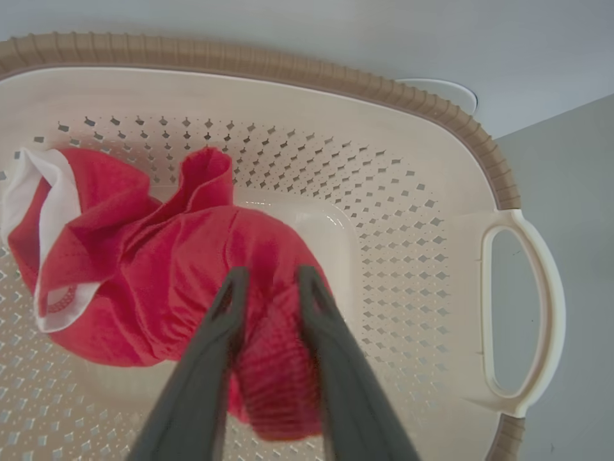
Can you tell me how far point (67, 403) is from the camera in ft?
0.656

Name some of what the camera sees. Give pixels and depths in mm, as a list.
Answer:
- basket [420, 211]: 199 mm

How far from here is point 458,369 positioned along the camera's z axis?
7.20 inches

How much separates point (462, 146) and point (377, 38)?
0.067m

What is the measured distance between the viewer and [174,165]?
0.671 ft

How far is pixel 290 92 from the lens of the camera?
149 mm

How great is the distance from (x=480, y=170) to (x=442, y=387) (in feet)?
0.406

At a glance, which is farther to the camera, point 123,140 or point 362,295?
point 362,295

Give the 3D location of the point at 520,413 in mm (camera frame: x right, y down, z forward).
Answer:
(101, 87, 155)

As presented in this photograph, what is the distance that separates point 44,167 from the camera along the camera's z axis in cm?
14.5

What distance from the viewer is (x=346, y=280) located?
27.0cm

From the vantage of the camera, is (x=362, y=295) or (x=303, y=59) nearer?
(x=303, y=59)

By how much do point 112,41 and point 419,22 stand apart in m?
0.130

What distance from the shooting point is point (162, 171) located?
0.210 metres

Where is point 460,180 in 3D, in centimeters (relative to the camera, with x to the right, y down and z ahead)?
(8.2, -2.7, 17.3)

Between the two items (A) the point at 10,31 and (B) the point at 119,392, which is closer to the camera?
(A) the point at 10,31

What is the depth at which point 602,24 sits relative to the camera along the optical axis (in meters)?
0.136

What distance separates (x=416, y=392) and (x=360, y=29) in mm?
203
